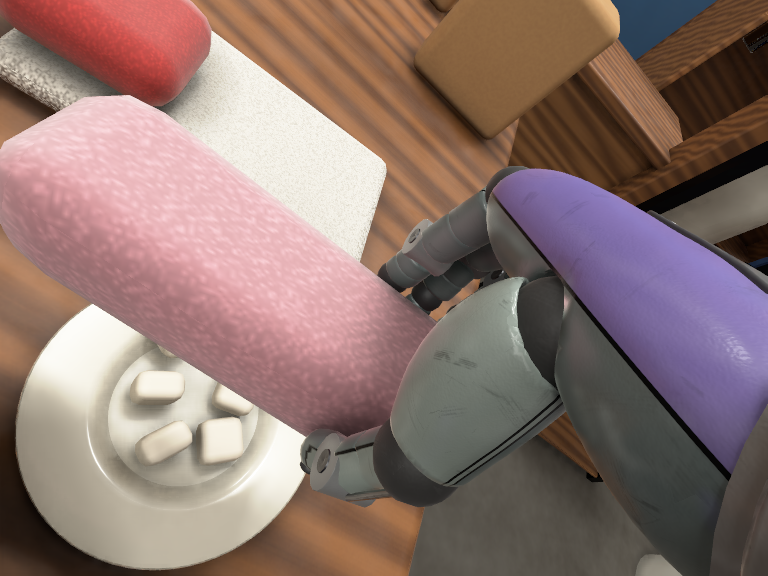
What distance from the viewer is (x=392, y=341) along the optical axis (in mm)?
152

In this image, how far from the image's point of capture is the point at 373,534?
13.62 inches

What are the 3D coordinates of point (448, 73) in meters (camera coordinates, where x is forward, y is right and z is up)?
(0.624, 0.091, 0.302)

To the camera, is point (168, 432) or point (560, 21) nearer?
point (168, 432)

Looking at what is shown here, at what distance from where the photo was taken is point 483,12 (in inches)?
21.89

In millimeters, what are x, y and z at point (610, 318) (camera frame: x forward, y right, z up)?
(66, 34, -5)

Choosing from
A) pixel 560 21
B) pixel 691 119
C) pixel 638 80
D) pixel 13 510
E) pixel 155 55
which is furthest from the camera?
pixel 691 119

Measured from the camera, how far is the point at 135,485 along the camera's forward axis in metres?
0.258

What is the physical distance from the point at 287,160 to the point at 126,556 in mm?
306

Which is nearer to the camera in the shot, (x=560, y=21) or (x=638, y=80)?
(x=560, y=21)

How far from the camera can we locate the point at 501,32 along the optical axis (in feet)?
1.857

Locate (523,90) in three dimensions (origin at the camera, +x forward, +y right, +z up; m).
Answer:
(0.610, 0.192, 0.272)

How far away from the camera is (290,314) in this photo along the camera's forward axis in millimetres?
135

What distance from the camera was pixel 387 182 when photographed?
1.685 ft

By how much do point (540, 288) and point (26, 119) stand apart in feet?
1.226

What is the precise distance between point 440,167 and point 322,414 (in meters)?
0.498

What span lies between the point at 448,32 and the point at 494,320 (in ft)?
2.012

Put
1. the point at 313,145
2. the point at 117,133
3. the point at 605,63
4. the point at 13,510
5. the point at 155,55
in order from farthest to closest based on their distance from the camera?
the point at 605,63, the point at 313,145, the point at 155,55, the point at 13,510, the point at 117,133

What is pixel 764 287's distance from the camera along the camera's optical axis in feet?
0.211

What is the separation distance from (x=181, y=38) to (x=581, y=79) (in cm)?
140.0

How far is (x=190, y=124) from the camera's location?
34.8 centimetres

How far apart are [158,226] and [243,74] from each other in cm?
33.4

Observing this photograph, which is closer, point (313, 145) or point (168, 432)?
point (168, 432)
